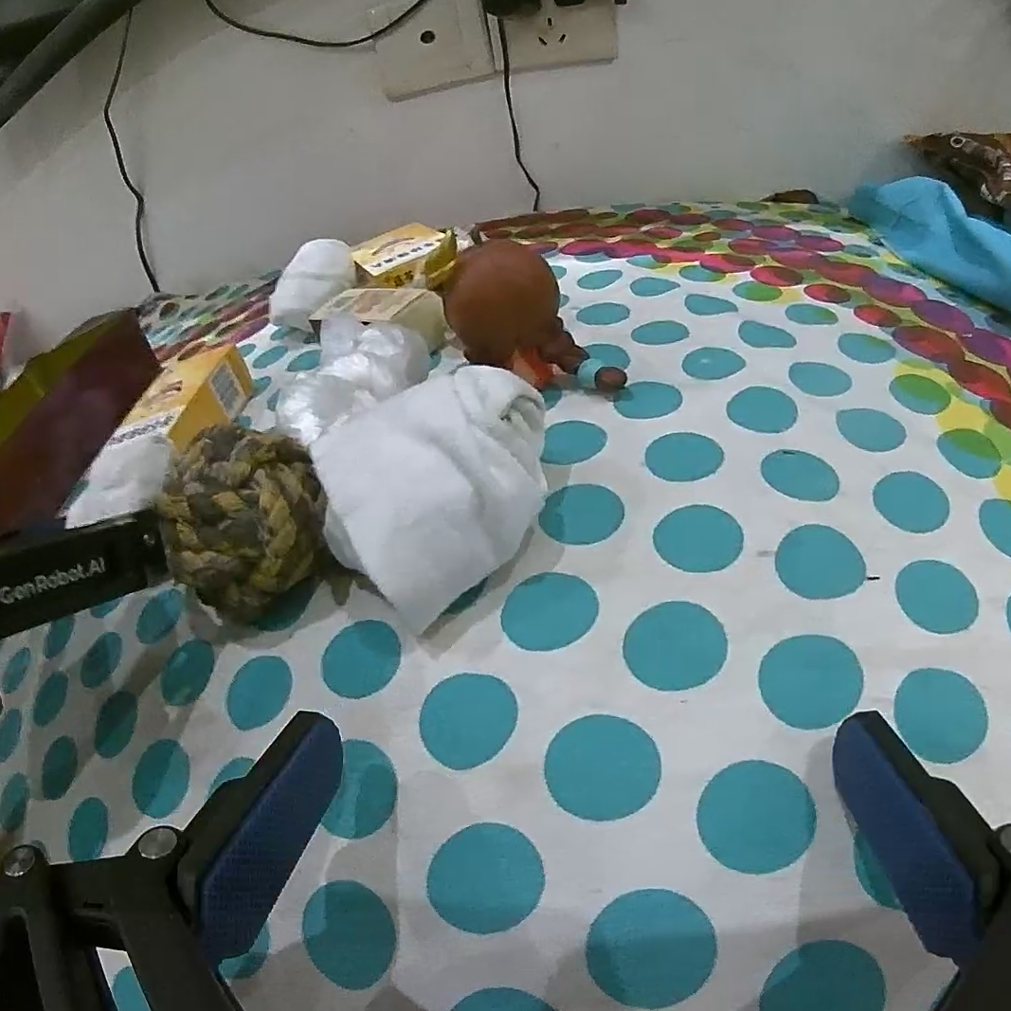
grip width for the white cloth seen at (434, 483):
69 millimeters
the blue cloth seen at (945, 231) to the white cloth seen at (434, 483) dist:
314 millimeters
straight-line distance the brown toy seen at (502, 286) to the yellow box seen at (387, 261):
144 millimeters
